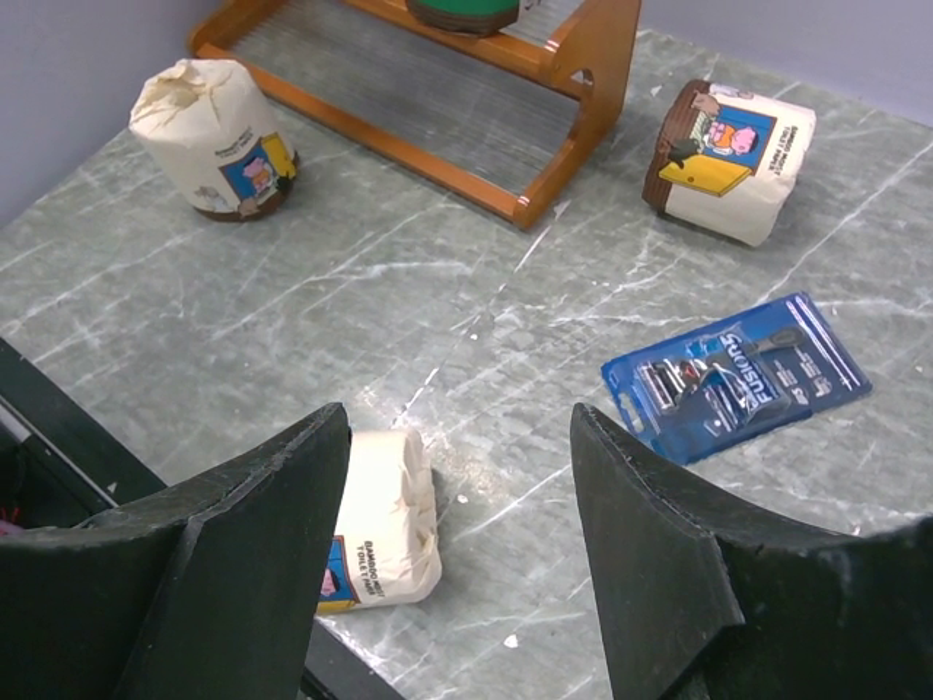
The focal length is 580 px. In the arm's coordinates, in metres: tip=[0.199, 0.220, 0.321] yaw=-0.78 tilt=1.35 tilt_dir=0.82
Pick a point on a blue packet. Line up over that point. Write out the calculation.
Blue packet: pixel (694, 394)
Spot straight below the gripper: (517, 564)
Error right in the picture ≈ 0.146 m
Error up in the picture ≈ 0.128 m
Picture right, in the arm's axes = (cos(yaw), sin(yaw)) = (cos(-0.78), sin(-0.78)) = (0.711, -0.703)
Picture up, in the arm's axes = (-sin(yaw), cos(yaw)) = (0.703, 0.711)
Move = error right × picture right + error up × picture up = 0.146 × (0.711, -0.703) + 0.128 × (0.703, 0.711) = (0.194, -0.012) m
Target = tip + move = (0.199, 0.220) + (0.194, -0.012) = (0.393, 0.208) m
Distance to move = √(0.194² + (-0.012)²) = 0.194 m
Lined up before moving (within 0.02 m)? 0.194 ≥ 0.02, so no
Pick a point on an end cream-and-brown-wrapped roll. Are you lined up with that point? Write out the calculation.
End cream-and-brown-wrapped roll: pixel (731, 149)
Spot straight below the gripper: (517, 564)
Error right in the picture ≈ 0.183 m
Error up in the picture ≈ 0.300 m
Picture right, in the arm's axes = (cos(yaw), sin(yaw)) = (cos(-0.78), sin(-0.78)) = (0.711, -0.703)
Picture up, in the arm's axes = (-sin(yaw), cos(yaw)) = (0.703, 0.711)
Move = error right × picture right + error up × picture up = 0.183 × (0.711, -0.703) + 0.300 × (0.703, 0.711) = (0.341, 0.085) m
Target = tip + move = (0.199, 0.220) + (0.341, 0.085) = (0.540, 0.305) m
Distance to move = √(0.341² + 0.085²) = 0.351 m
Lined up (within 0.02 m)? 0.351 ≥ 0.02, so no
